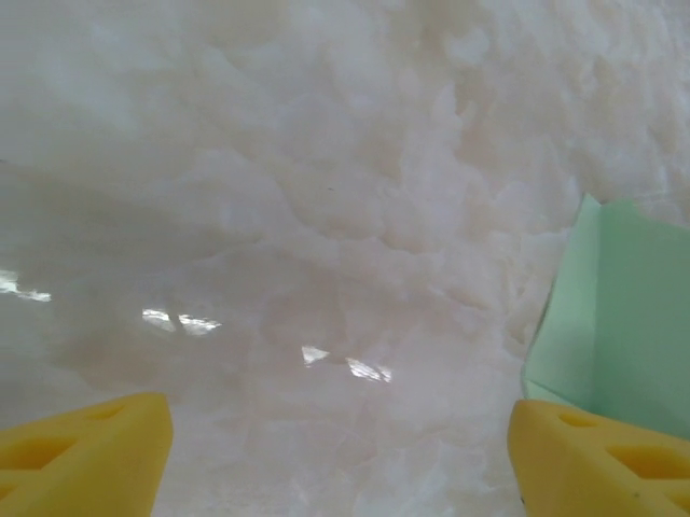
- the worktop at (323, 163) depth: 14.1 cm
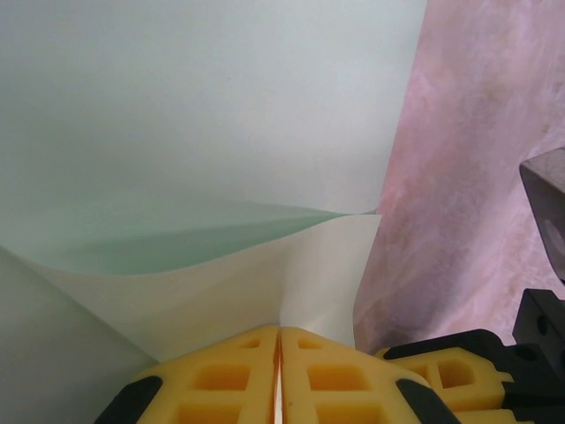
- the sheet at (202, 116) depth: 6.3 cm
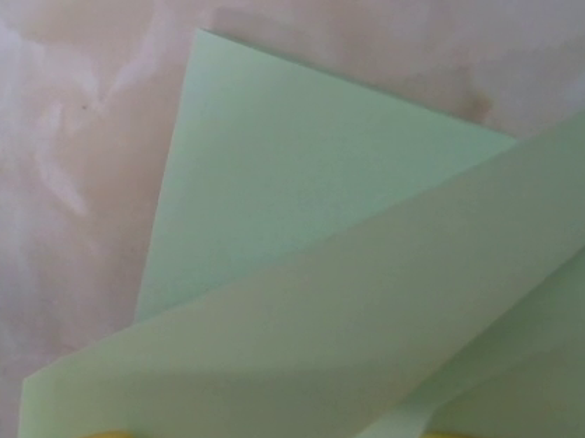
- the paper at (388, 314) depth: 8.1 cm
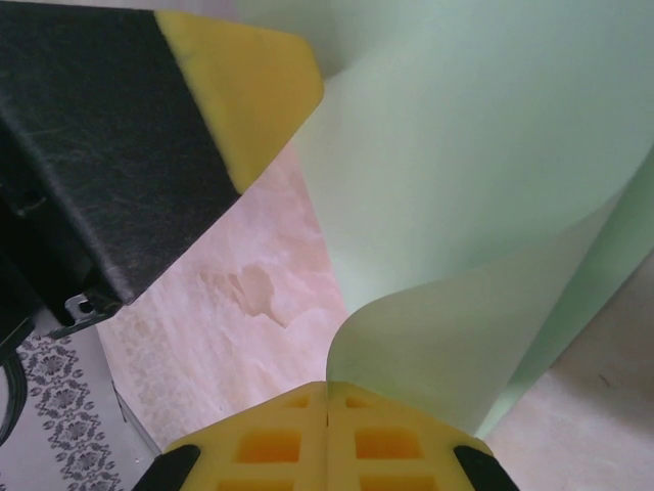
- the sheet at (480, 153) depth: 8.6 cm
